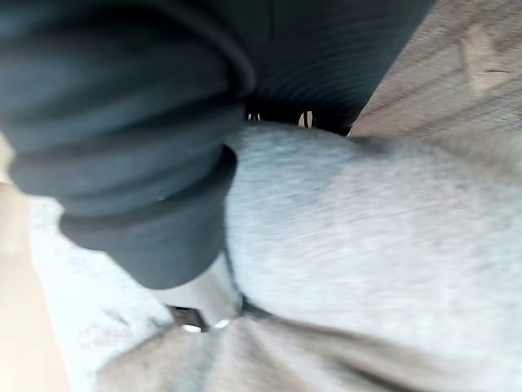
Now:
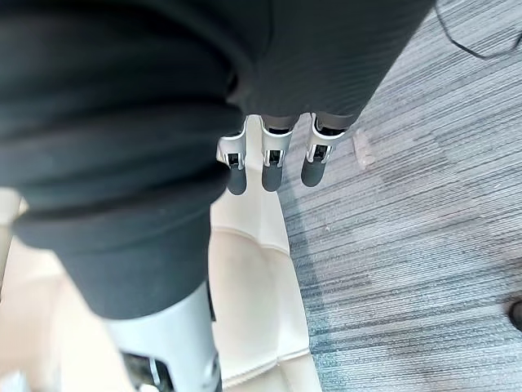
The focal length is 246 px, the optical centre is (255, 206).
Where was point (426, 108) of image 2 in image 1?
out of view
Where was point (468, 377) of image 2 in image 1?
out of view
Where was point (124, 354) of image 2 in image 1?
on the gripper
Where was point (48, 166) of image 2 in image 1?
on the gripper
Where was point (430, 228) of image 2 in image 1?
out of view
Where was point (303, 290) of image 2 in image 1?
hidden
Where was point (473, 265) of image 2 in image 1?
out of view
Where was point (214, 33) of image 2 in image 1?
on the gripper
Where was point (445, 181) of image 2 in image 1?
out of view
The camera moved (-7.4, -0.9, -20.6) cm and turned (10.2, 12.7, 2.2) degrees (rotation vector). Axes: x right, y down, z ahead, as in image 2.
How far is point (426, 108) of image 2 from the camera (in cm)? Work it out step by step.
Same point in image 1: out of view, so can't triangulate
Estimated depth ≈ 59.1 cm
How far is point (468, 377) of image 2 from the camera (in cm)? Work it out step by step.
Same point in image 1: out of view, so can't triangulate
Estimated depth ≈ 43.2 cm
